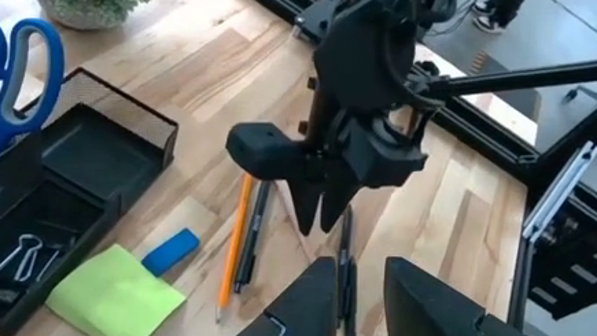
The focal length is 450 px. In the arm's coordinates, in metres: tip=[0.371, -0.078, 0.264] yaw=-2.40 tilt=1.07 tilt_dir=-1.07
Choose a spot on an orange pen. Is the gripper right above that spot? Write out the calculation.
Orange pen: at (223, 303)
Where the gripper would land: below the picture
Gap right in the picture ≈ 0.009 m
Gap up in the picture ≈ 0.115 m
Picture right, in the arm's axes = (cos(yaw), sin(yaw)) = (cos(-2.40), sin(-2.40)) = (-0.737, -0.675)
Picture up, in the arm's axes = (-sin(yaw), cos(yaw)) = (0.675, -0.737)
Move = gap right × picture right + gap up × picture up = 0.009 × (-0.737, -0.675) + 0.115 × (0.675, -0.737) = (0.071, -0.091) m
Goal = tip + move = (0.371, -0.078) + (0.071, -0.091) = (0.442, -0.169) m
Distance to move = √(0.071² + (-0.091)²) = 0.115 m
Lined up (within 0.02 m)? 0.115 ≥ 0.02, so no
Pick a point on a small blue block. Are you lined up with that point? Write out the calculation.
Small blue block: at (180, 246)
Where the gripper would land: below the picture
Gap right in the picture ≈ -0.037 m
Gap up in the picture ≈ 0.158 m
Picture right, in the arm's axes = (cos(yaw), sin(yaw)) = (cos(-2.40), sin(-2.40)) = (-0.737, -0.675)
Picture up, in the arm's axes = (-sin(yaw), cos(yaw)) = (0.675, -0.737)
Move = gap right × picture right + gap up × picture up = -0.037 × (-0.737, -0.675) + 0.158 × (0.675, -0.737) = (0.134, -0.091) m
Goal = tip + move = (0.371, -0.078) + (0.134, -0.091) = (0.505, -0.169) m
Distance to move = √(0.134² + (-0.091)²) = 0.162 m
Lined up (within 0.02 m)? 0.162 ≥ 0.02, so no
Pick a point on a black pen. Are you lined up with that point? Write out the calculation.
Black pen: at (257, 221)
Where the gripper would land: below the picture
Gap right in the picture ≈ 0.028 m
Gap up in the picture ≈ 0.204 m
Picture right, in the arm's axes = (cos(yaw), sin(yaw)) = (cos(-2.40), sin(-2.40)) = (-0.737, -0.675)
Picture up, in the arm's axes = (-sin(yaw), cos(yaw)) = (0.675, -0.737)
Move = gap right × picture right + gap up × picture up = 0.028 × (-0.737, -0.675) + 0.204 × (0.675, -0.737) = (0.117, -0.169) m
Goal = tip + move = (0.371, -0.078) + (0.117, -0.169) = (0.488, -0.247) m
Distance to move = √(0.117² + (-0.169)²) = 0.206 m
Lined up (within 0.02 m)? 0.206 ≥ 0.02, so no
